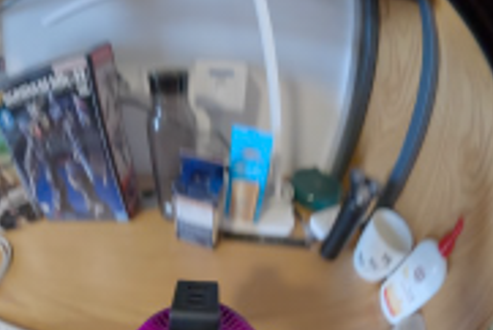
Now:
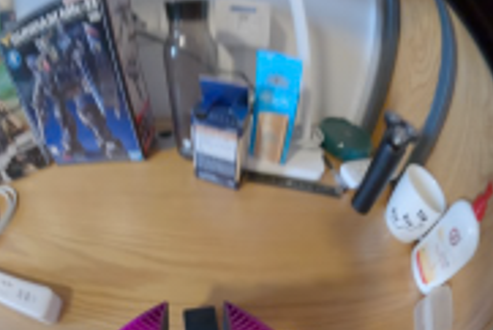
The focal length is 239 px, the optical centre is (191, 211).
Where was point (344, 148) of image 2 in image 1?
[314, 200]
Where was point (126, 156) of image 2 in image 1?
[113, 218]
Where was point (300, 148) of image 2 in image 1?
[272, 206]
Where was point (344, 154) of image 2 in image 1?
[314, 204]
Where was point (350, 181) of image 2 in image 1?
[318, 232]
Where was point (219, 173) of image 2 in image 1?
[198, 237]
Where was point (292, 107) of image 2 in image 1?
[263, 175]
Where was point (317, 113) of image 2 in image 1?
[289, 164]
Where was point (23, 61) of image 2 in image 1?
[15, 122]
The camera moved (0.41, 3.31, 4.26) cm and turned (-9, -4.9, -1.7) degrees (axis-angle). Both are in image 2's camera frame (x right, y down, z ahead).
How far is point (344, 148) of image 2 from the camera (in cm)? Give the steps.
Same point in image 1: (314, 200)
Lens distortion: too large to triangulate
Depth ~ 34.1 cm
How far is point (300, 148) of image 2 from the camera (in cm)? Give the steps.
Same point in image 1: (272, 206)
Lens distortion: too large to triangulate
Depth ~ 34.2 cm
